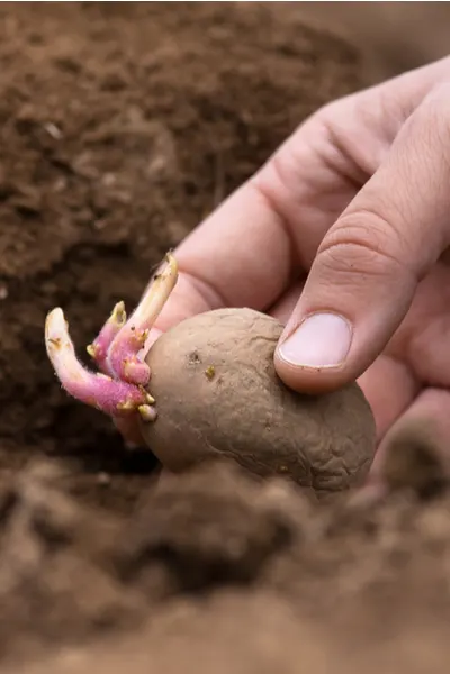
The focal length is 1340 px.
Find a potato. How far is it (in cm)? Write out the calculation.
Location: (250, 406)
Opposite edges: (149, 356), (369, 464)
Apparent span = √((369 − 149)² + (464 − 356)²) = 245 px
Actual span ≈ 5.5 cm
Distance = focal length × actual span ÷ apparent span = 1340 × 5.5 ÷ 245 = 30.1 cm
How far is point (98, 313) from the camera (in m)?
0.409
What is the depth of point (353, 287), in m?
0.301
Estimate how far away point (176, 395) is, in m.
0.300
